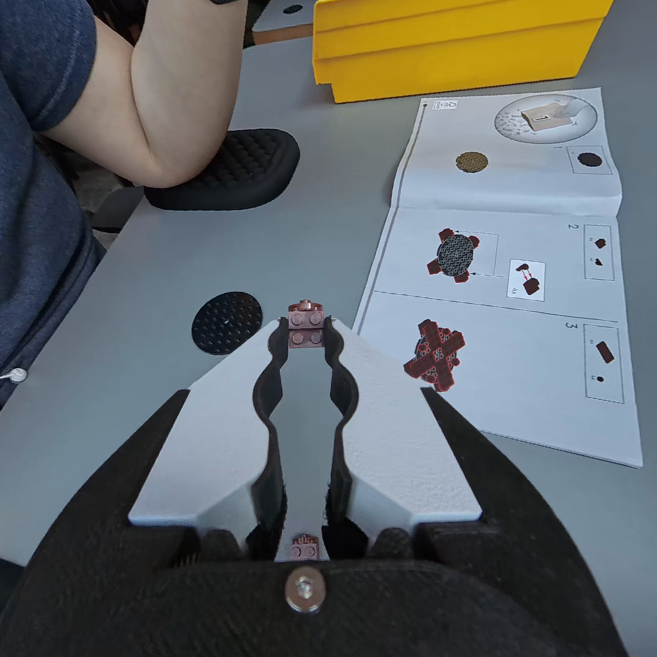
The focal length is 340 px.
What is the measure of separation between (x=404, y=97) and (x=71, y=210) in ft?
1.31

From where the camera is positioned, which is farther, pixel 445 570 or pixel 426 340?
pixel 426 340

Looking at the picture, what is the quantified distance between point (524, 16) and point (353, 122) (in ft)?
0.59

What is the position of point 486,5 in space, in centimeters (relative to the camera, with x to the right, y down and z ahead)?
(14.7, -30.4, 35.7)

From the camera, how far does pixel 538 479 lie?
0.633 ft

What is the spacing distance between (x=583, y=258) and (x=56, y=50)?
17.64 inches

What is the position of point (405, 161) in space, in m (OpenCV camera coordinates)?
(0.073, -0.161, 0.351)

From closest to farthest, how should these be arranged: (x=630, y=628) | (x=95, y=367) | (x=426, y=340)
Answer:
1. (x=630, y=628)
2. (x=426, y=340)
3. (x=95, y=367)

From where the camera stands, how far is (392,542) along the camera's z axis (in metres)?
0.06

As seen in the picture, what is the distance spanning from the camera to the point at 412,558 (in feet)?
0.18

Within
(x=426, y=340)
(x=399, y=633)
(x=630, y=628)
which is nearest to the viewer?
(x=399, y=633)

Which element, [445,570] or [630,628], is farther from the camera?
[630,628]

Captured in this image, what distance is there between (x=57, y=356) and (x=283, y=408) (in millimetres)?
231

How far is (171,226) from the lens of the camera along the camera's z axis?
1.253 feet

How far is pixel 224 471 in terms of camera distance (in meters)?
0.07

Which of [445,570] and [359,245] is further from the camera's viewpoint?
[359,245]

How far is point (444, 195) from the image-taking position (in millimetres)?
323

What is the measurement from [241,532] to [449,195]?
0.32m

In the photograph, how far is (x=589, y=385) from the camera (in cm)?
21.8

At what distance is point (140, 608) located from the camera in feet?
0.14

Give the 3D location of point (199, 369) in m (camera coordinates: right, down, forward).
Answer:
(-0.106, 0.035, 0.271)

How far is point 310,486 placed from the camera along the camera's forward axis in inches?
8.22

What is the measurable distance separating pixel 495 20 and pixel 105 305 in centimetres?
47.4
